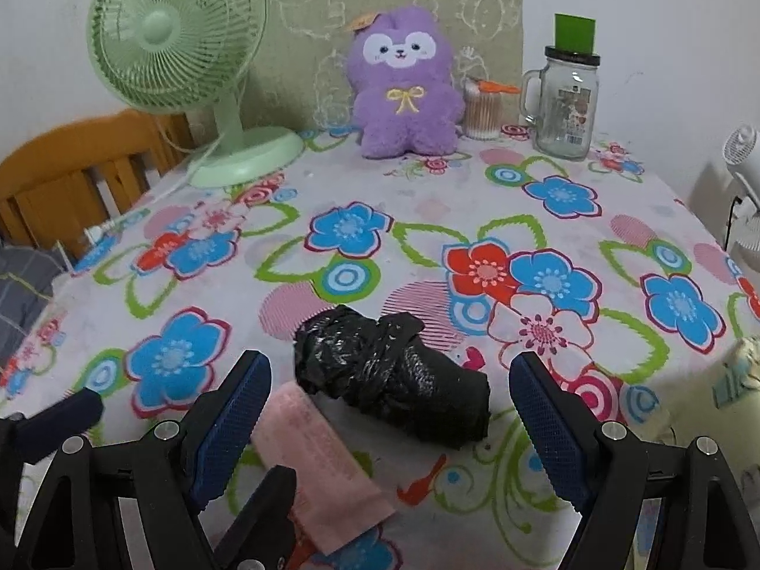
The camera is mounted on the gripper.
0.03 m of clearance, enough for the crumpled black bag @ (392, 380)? No.
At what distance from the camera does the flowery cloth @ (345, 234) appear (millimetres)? 308 mm.
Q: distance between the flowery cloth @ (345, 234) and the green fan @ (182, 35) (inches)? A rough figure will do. 10 in.
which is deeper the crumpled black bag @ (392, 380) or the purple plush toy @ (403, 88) The purple plush toy.
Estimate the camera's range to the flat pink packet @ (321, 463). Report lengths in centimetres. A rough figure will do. 15 cm.
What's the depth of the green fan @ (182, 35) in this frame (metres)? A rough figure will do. 0.26 m.
